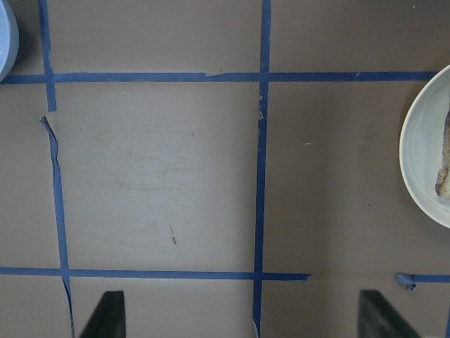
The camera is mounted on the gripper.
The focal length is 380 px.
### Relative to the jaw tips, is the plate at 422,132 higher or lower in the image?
higher

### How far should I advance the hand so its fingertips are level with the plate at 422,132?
approximately 26.9 cm

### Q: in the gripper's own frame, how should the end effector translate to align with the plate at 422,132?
right by 22.0 cm; up by 6.1 cm

